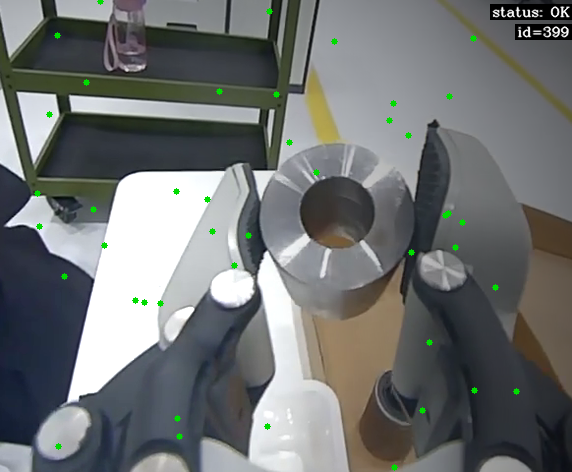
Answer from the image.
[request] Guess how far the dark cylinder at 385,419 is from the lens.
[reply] 0.389 m.
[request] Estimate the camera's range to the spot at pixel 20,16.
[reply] 2.225 m.
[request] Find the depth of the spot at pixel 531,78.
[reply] 2.387 m.
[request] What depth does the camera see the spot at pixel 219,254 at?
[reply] 0.104 m.
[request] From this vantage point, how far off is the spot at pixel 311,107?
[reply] 1.951 m.
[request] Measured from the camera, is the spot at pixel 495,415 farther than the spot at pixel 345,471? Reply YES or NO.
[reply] NO.
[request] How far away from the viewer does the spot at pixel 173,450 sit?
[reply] 0.069 m.
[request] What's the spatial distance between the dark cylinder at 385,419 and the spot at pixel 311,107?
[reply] 1.707 m.
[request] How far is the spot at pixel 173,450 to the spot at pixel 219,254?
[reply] 0.043 m.
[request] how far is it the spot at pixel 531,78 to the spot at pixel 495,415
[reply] 2.823 m.
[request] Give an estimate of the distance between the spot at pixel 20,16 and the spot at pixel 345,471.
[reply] 2.578 m.
